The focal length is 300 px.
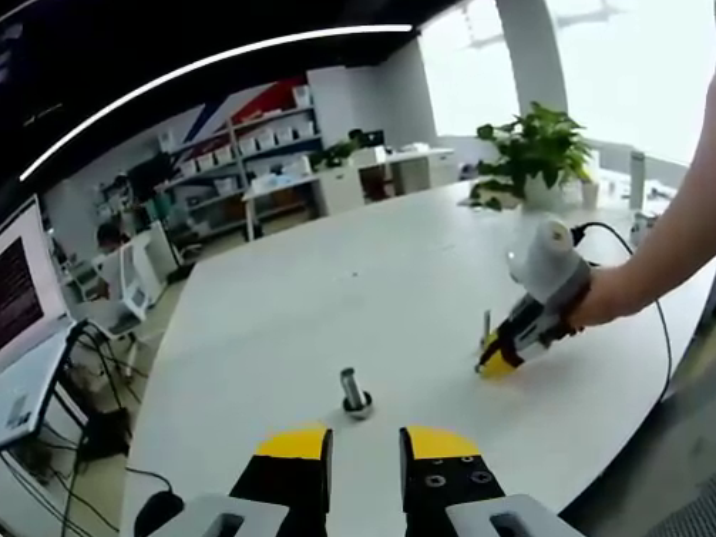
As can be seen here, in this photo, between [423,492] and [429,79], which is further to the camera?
[429,79]

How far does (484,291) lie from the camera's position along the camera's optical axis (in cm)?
50.8

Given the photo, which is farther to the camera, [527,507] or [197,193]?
[197,193]

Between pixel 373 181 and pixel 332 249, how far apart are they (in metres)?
3.650

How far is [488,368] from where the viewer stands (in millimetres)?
323

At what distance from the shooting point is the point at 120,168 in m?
4.335

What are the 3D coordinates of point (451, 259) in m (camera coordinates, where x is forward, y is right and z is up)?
(0.644, 0.207, 0.021)

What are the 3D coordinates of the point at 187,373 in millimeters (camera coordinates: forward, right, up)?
(462, -313, -185)

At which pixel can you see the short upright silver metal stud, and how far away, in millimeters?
(353, 392), 311 millimeters

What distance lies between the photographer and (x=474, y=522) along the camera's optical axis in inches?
1.83

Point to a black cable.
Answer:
(666,339)

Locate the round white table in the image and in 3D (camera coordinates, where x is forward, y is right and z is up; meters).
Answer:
(313, 304), at (0.596, -0.088, -0.070)

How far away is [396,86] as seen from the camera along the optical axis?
15.200 ft

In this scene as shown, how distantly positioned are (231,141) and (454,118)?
3778 millimetres

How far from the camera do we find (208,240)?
4903 mm

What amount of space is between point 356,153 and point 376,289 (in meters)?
2.959

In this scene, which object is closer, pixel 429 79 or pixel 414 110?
pixel 429 79

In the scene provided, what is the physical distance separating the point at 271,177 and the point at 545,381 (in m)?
3.394

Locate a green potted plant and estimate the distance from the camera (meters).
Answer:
[534,158], 0.760 meters

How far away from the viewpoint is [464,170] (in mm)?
3378

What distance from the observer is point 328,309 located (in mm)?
566
